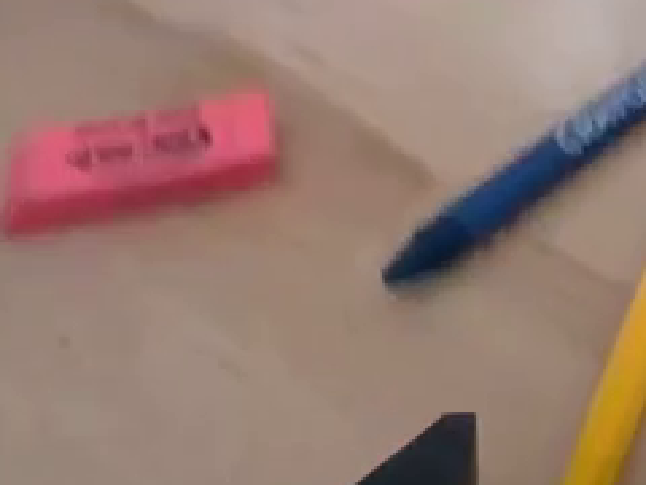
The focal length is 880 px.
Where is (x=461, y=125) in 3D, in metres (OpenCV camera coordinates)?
(0.027, -0.022, 0.166)

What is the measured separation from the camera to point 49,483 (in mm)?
131

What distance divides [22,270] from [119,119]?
0.033 meters

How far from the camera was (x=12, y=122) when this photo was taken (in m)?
0.190

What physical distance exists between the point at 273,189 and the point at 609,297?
6.4 centimetres

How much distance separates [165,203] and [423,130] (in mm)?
48

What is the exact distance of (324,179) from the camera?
163 mm

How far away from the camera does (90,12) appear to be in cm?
21.3

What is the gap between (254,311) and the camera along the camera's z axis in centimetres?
14.5

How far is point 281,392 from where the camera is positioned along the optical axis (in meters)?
0.134

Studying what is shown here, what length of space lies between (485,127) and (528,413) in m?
0.063

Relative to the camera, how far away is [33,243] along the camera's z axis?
0.165 metres

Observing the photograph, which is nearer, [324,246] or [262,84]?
[324,246]

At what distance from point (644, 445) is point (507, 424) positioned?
0.065ft

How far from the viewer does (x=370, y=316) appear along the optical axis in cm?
14.0

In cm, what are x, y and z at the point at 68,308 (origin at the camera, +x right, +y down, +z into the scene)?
(-4.0, 1.1, 15.4)

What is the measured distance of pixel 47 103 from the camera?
0.192 metres

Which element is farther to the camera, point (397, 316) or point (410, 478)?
point (397, 316)

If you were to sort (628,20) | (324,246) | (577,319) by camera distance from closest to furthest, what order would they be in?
(577,319) < (324,246) < (628,20)

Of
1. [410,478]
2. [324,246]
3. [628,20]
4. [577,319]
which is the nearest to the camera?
[410,478]

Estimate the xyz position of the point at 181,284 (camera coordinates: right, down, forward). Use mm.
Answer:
(-22, 7, 152)

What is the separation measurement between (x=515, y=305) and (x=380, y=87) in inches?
2.43

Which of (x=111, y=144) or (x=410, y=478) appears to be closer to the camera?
(x=410, y=478)
